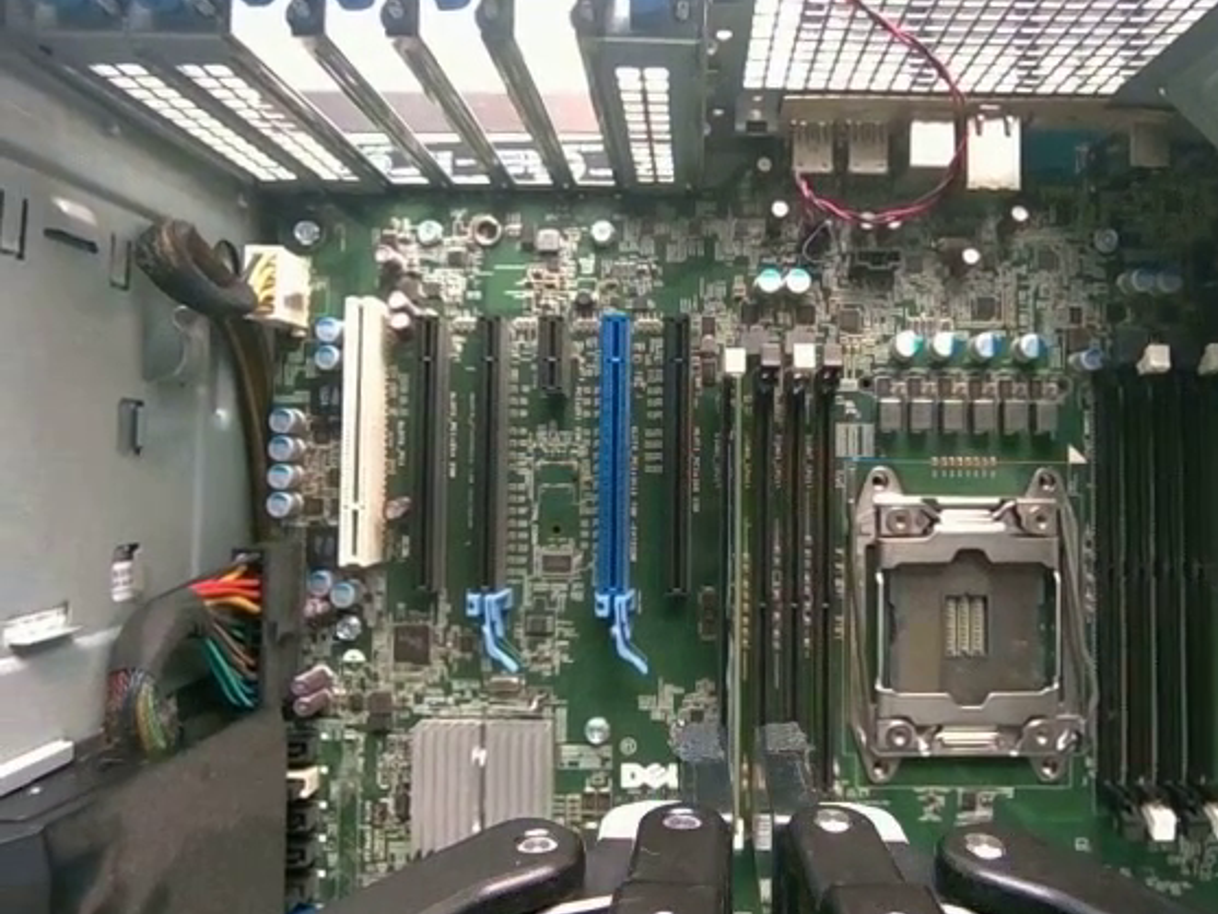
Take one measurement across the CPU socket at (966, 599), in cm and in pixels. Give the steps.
True size ~ 8.4 cm
Opposite edges: (966, 497), (966, 755)
Apparent size = 755 - 497 = 258 px
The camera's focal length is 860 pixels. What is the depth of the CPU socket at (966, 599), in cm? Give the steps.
Depth = focal length * true size / apparent size = 860 * 8.4 / 258 = 28.0 cm
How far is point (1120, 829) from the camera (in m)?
0.279
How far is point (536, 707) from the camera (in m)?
0.284
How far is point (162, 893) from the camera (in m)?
0.200
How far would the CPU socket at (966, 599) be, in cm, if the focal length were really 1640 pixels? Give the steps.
Depth = focal length * true size / apparent size = 1640 * 8.4 / 258 = 53.4 cm
